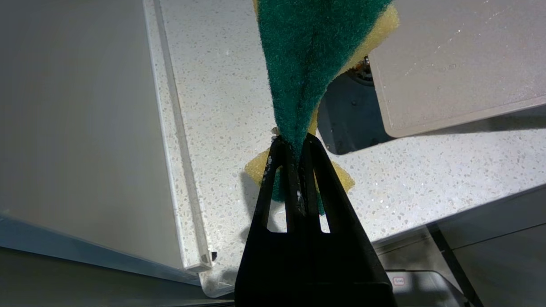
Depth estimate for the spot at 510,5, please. About 29.9 cm.
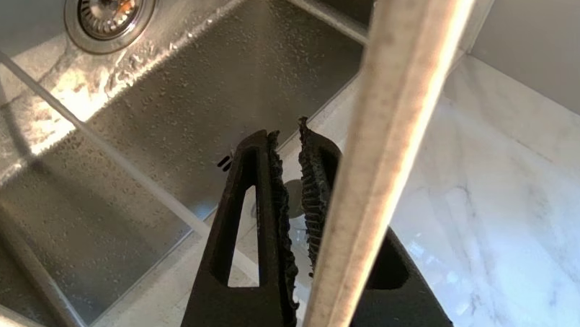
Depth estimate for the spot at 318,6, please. About 64.6 cm.
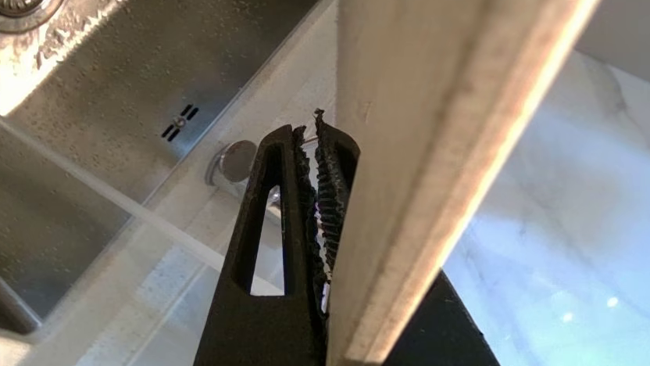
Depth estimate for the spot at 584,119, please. About 67.9 cm.
